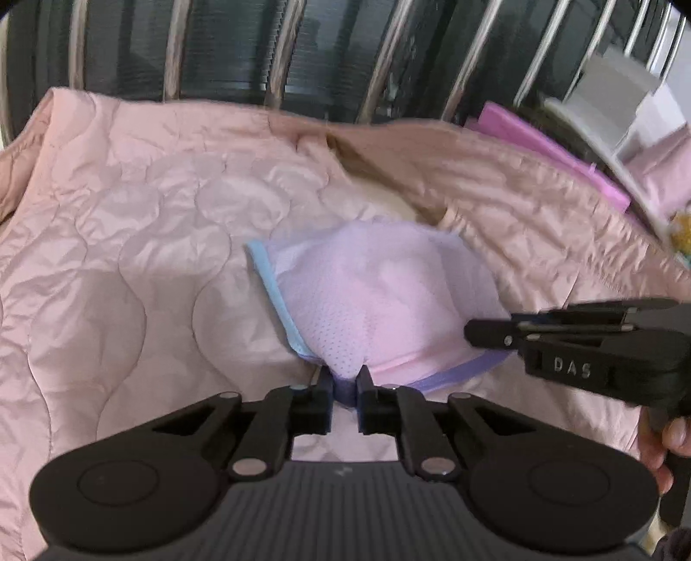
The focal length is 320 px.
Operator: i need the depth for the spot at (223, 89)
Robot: 33.6 centimeters
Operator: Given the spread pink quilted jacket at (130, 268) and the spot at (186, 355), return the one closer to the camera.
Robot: the spot at (186, 355)
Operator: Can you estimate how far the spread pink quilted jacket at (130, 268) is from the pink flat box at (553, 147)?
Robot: 47.5 centimeters
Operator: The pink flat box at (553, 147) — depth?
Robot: 32.5 centimeters
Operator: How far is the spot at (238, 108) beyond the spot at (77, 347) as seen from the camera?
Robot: 17.8 centimeters
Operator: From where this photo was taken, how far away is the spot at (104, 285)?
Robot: 17.0 centimeters
